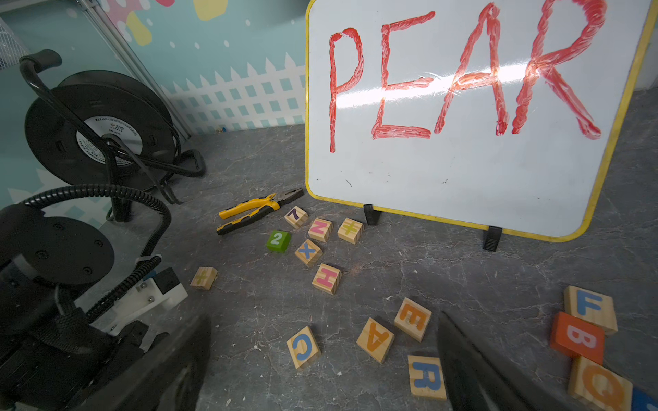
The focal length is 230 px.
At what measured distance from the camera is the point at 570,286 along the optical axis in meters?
0.232

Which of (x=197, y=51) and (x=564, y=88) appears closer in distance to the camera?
(x=564, y=88)

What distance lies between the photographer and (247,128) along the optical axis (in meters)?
0.788

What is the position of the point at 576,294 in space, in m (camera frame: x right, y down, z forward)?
(0.249, 0.088, 0.226)

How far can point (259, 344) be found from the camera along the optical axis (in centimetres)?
29.3

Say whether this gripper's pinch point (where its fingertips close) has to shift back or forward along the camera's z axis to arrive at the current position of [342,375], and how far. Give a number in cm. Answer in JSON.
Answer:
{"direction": "forward", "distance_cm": 15.4}

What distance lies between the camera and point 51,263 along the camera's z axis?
0.164m

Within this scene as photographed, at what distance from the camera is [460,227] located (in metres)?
0.321

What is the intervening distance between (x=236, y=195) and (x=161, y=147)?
22.3cm

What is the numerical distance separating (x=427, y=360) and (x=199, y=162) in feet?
2.149

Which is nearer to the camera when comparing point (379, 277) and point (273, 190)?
point (379, 277)

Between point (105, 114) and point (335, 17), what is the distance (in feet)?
1.644

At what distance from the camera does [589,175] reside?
239 millimetres

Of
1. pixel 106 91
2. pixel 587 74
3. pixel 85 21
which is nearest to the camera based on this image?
pixel 587 74

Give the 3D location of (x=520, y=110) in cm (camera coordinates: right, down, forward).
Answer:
(22.0, -9.2, 25.7)

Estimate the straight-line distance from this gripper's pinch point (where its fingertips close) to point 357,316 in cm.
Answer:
21.1

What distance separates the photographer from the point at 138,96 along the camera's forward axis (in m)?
0.545

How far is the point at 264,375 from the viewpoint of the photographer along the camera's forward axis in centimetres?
26.9

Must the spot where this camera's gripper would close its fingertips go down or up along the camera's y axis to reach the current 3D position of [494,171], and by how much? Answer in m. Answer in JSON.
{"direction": "up", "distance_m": 0.082}

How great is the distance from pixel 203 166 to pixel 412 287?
23.35 inches

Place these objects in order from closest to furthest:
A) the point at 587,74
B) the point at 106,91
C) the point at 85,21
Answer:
1. the point at 587,74
2. the point at 106,91
3. the point at 85,21

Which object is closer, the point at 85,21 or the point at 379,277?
the point at 379,277

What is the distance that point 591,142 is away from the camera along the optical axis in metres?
0.234

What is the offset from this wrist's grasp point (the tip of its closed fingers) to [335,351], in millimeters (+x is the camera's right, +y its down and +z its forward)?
(13, 114, 170)

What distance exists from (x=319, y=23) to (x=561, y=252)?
42.2cm

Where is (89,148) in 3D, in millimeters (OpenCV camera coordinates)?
(-501, -101, 490)

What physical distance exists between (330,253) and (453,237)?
174 millimetres
